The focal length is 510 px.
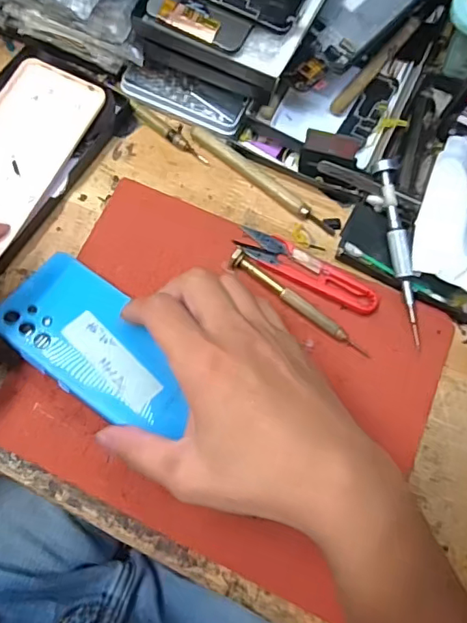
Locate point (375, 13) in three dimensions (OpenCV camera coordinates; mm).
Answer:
(100, -211, 361)

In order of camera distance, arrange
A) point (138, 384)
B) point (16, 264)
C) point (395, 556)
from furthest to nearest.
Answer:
point (16, 264) → point (138, 384) → point (395, 556)

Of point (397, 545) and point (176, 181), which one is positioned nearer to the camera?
point (397, 545)

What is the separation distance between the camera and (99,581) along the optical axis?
438mm

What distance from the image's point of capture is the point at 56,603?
40.9 centimetres

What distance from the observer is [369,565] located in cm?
23.8

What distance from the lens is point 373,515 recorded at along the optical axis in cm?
23.9

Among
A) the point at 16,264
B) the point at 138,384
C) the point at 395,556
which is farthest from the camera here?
the point at 16,264

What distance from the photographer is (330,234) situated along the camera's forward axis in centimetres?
37.4

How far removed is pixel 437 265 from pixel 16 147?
30.4 centimetres

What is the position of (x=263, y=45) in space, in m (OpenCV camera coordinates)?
(0.019, -0.176, 0.330)

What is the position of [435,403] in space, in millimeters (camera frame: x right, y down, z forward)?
(127, 57, 354)

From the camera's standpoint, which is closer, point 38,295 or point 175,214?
point 38,295

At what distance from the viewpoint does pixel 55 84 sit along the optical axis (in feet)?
1.214

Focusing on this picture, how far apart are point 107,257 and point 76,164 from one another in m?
0.075

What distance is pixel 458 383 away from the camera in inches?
14.08

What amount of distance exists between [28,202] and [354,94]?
0.251m

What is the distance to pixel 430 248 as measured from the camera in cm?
34.6

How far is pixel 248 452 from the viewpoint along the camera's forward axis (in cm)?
24.5

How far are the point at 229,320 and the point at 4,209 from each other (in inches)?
7.79

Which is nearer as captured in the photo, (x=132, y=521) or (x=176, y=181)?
(x=132, y=521)

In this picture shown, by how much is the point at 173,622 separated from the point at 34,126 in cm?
42.4

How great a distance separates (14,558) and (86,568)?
66 millimetres
